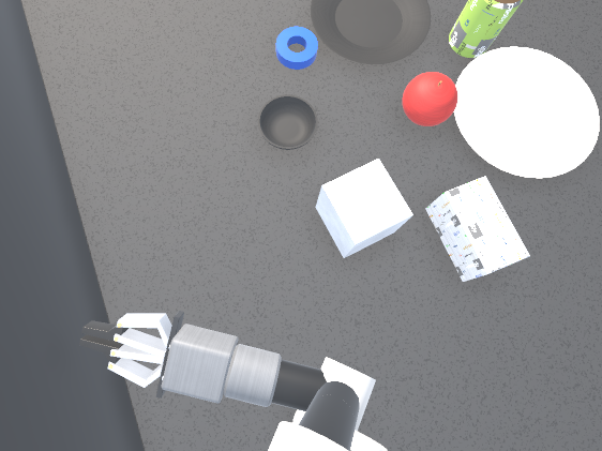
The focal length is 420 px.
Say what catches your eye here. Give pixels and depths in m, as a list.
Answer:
- jar (488,10): 0.617 m
- box (476,229): 0.562 m
- bowl (287,122): 0.667 m

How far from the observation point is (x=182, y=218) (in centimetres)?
62.2

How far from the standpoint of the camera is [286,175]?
0.648 meters

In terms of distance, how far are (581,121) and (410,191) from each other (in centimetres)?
29.9

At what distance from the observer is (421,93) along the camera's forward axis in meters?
0.620

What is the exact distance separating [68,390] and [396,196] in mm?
434

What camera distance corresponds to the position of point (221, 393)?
427 mm

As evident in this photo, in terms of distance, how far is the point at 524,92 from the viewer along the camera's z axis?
70.3cm

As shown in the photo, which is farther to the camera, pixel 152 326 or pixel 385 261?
pixel 385 261

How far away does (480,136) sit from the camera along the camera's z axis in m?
0.671

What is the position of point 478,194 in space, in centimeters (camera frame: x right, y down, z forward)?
(23.6, -4.2, 57.5)

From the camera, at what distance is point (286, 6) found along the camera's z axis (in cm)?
72.8

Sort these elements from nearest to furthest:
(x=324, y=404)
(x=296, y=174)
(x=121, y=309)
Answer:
(x=324, y=404) → (x=121, y=309) → (x=296, y=174)

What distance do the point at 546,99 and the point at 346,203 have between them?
0.417 m

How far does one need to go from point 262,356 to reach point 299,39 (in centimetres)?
51.4

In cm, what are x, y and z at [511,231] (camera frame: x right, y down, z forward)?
(27.4, 0.8, 56.3)

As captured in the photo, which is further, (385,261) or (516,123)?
(516,123)

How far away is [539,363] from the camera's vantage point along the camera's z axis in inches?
23.51
